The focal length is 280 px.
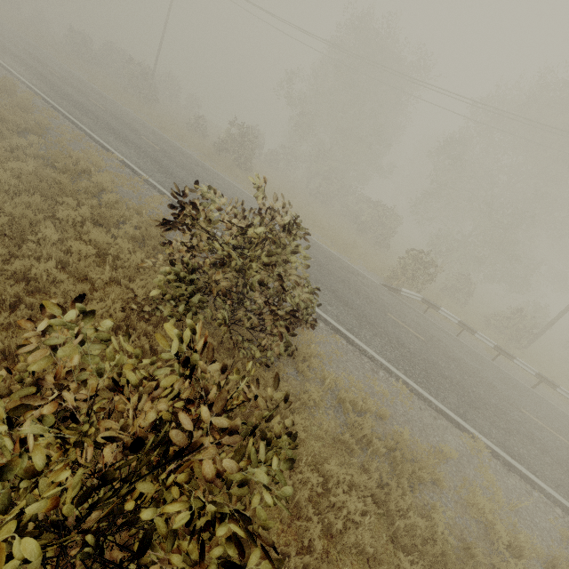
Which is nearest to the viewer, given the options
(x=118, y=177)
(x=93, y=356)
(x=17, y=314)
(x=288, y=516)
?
(x=93, y=356)

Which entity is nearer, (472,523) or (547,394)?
(472,523)

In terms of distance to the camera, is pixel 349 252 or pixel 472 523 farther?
pixel 349 252

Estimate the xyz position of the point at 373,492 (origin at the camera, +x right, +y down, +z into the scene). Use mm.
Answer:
(1649, 3831, 5250)

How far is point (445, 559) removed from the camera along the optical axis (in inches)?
185

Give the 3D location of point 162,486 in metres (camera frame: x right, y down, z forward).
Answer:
(-0.67, 1.12, 1.57)

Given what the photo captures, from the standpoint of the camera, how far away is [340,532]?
4.47 metres

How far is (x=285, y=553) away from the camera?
394cm

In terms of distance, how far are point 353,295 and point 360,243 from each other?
10.7 metres

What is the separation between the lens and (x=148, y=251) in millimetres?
7727

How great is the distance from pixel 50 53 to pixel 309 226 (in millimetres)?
32416

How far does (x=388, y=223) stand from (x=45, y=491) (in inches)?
945

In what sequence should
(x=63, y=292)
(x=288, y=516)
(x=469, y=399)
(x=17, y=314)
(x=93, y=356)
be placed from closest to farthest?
(x=93, y=356)
(x=288, y=516)
(x=17, y=314)
(x=63, y=292)
(x=469, y=399)

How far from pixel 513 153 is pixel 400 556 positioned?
30.7m

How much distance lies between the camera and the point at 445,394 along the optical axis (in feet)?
30.0

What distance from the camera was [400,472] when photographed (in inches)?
229

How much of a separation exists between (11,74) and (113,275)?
18.9 meters

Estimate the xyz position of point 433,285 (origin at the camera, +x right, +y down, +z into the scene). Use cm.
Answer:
(1146, 10, 2189)

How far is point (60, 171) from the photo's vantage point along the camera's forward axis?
31.6ft

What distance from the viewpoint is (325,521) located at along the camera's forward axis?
433 cm

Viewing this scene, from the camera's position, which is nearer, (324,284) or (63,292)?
(63,292)

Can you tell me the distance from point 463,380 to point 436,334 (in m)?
2.98

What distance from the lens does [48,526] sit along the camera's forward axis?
1425 mm
